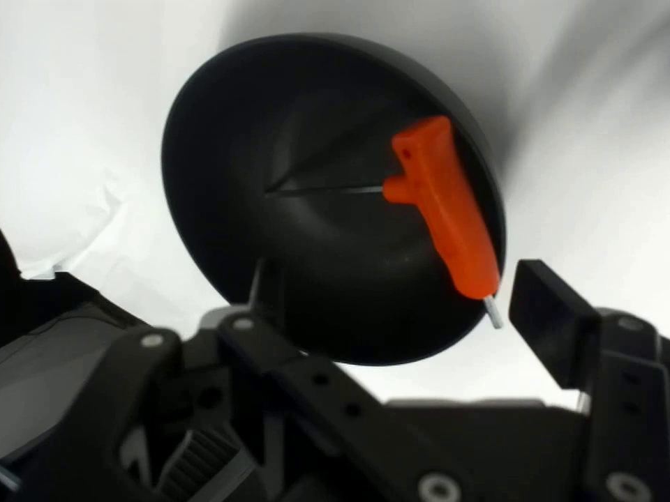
Input: Of the two, pixel column 26, row 187 and pixel column 545, row 65, which is closest to the camera?
(1) pixel column 545, row 65
(2) pixel column 26, row 187
Output: (1)
Input: Camera distance of pixel column 226, row 111?
(1) 40.3 centimeters
(2) 27.6 centimeters
(3) 58.7 centimeters
(4) 85.4 centimeters
Output: (2)
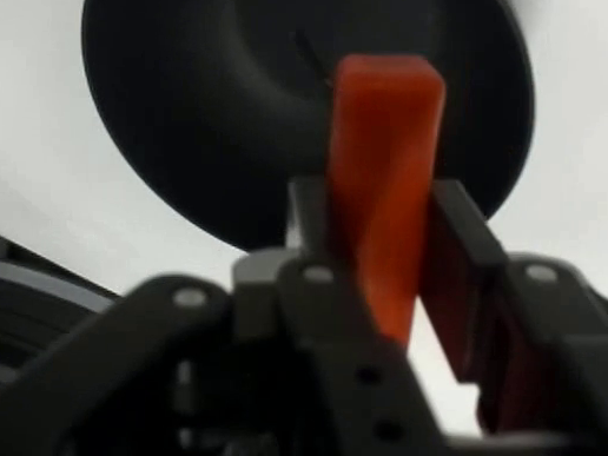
Input: Of the two, pixel column 203, row 317 and pixel column 26, row 315, which is closest to the camera?
(1) pixel column 203, row 317
(2) pixel column 26, row 315
Output: (1)
Input: Camera distance of pixel column 575, row 170?
(1) 40.5 centimeters
(2) 27.0 centimeters
(3) 91.0 centimeters
(4) 60.7 centimeters
Output: (1)
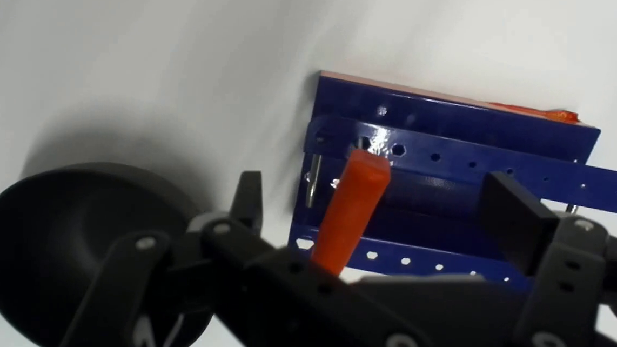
Input: Camera distance of pixel column 290, row 67?
(1) 64.1 centimeters
(2) 126.2 centimeters
(3) 248.5 centimeters
(4) 32.5 centimeters
Output: (4)
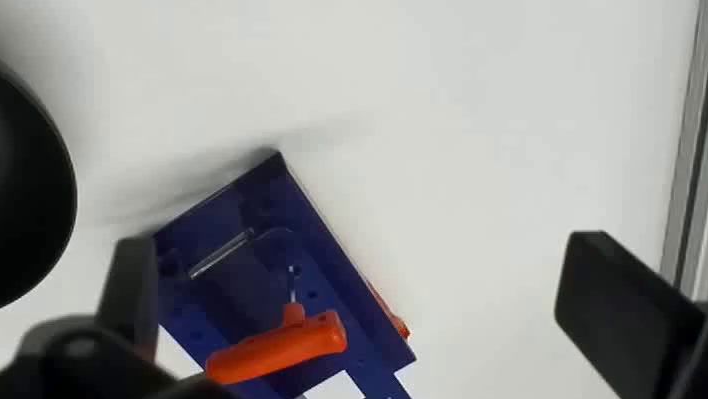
Input: Camera distance of pixel column 232, row 304?
(1) 51.4 centimeters
(2) 193.4 centimeters
(3) 99.7 centimeters
Output: (1)
